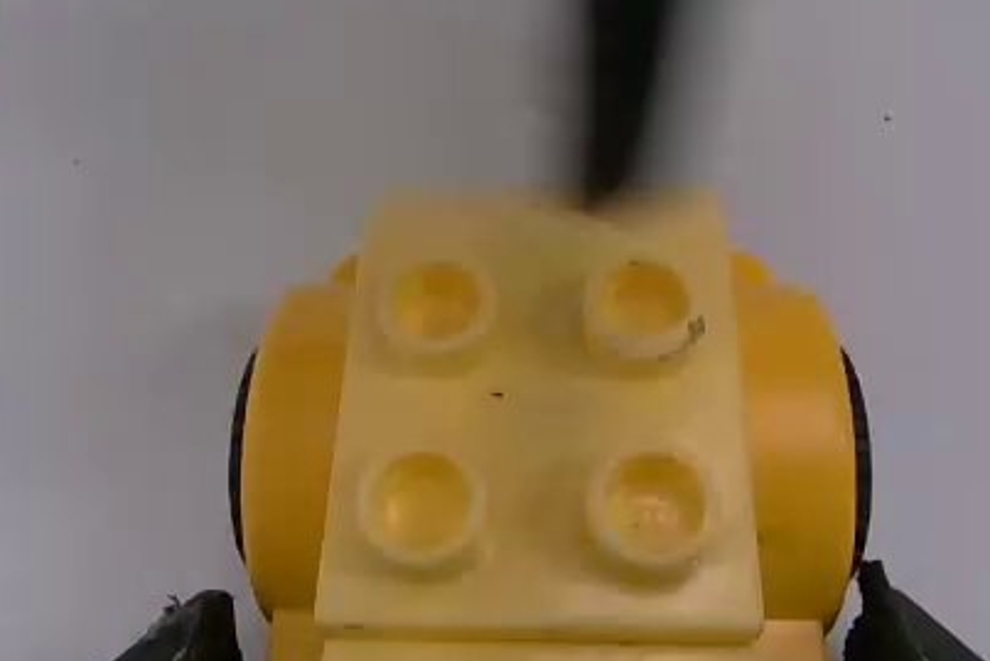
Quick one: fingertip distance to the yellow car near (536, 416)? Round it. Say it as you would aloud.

Three centimetres.

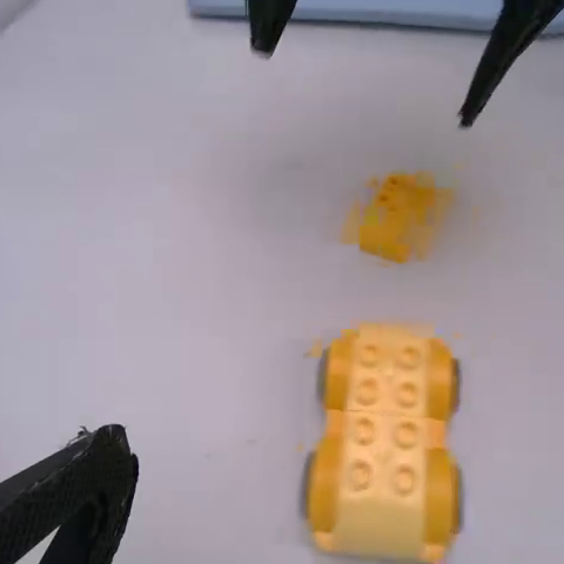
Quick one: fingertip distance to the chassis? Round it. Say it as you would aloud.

Eight centimetres.

